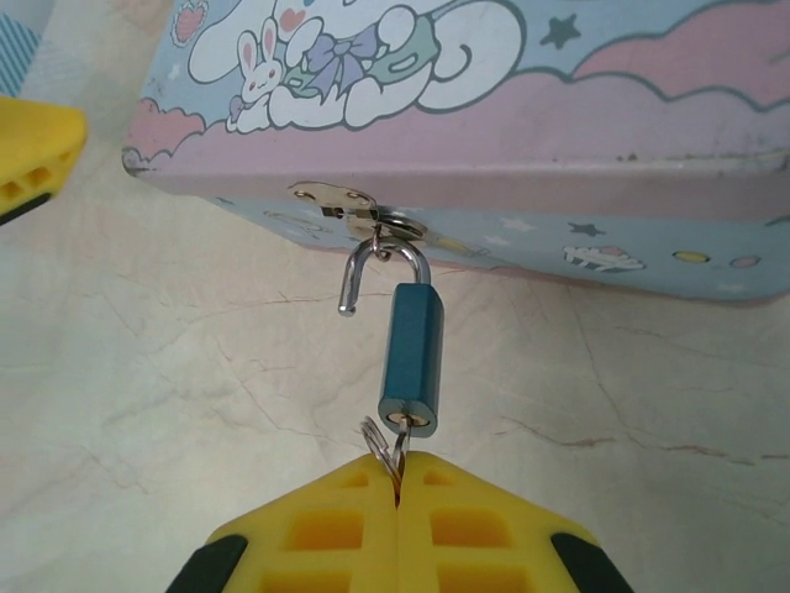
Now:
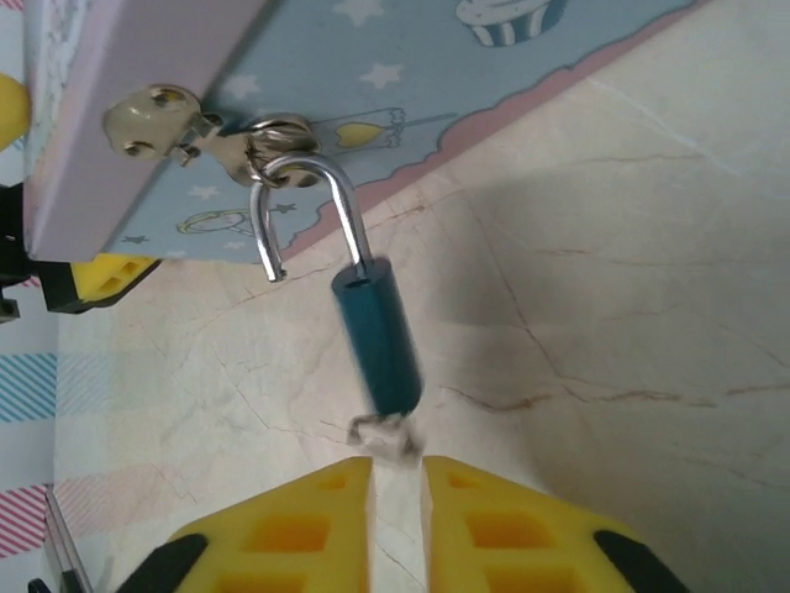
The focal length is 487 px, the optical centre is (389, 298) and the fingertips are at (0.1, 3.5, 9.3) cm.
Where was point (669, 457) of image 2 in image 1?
[710, 498]
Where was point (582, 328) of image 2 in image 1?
[650, 392]
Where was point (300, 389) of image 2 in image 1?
[332, 397]
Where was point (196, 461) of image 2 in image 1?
[159, 450]
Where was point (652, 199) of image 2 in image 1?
[723, 311]
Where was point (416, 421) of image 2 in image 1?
[472, 444]
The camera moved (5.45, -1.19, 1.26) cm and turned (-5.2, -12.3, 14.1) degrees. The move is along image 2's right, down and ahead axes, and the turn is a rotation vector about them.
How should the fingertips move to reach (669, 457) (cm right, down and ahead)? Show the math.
Match in image 1: (710, 498)
Lens distortion: small
With the camera's turn undone = (710, 498) rotated by (5.2, 12.3, -14.1) degrees = (918, 372)
Shift in x = 918 − 669 = 249 px
Pixels from centre = 918 − 389 = 529 px
Depth = (focal length × move right − pixels from centre × move ahead) ÷ shift = (487 × 5.45 − 529 × 1.26) ÷ 249 = (2654.15 − 666.54) ÷ 249 = 1987.61 ÷ 249 = 8.0 cm
Right of the camera = (x − centre x) × depth ÷ focal length = (669 − 389) × 8.0 ÷ 487 = 4.6 cm
Down from the camera = (y − centre y) × depth ÷ focal length = (457 − 298) × 8.0 ÷ 487 = 2.6 cm
From the fingertips = (right, down, depth) − fingertips = (4.6, 2.6, 8.0) − (0.1, 3.5, 9.3) = (4.5, -0.9, -1.3) cm
Would closing now pinch that exact spot? maybe
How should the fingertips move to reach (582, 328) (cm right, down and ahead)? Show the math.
Match in image 1: (650, 392)
Lens distortion: small
With the camera's turn undone = (650, 392) rotated by (5.2, 12.3, -14.1) degrees = (814, 268)
Shift in x = 814 − 582 = 232 px
Pixels from centre = 814 − 389 = 425 px
Depth = (focal length × move right − pixels from centre × move ahead) ÷ shift = (487 × 5.45 − 425 × 1.26) ÷ 232 = (2654.15 − 535.5) ÷ 232 = 2118.65 ÷ 232 = 9.1 cm
Right of the camera = (x − centre x) × depth ÷ focal length = (582 − 389) × 9.1 ÷ 487 = 3.6 cm
Down from the camera = (y − centre y) × depth ÷ focal length = (328 − 298) × 9.1 ÷ 487 = 0.6 cm
From the fingertips = (right, down, depth) − fingertips = (3.6, 0.6, 9.1) − (0.1, 3.5, 9.3) = (3.5, -2.9, -0.2) cm
Would closing now pinch that exact spot? no
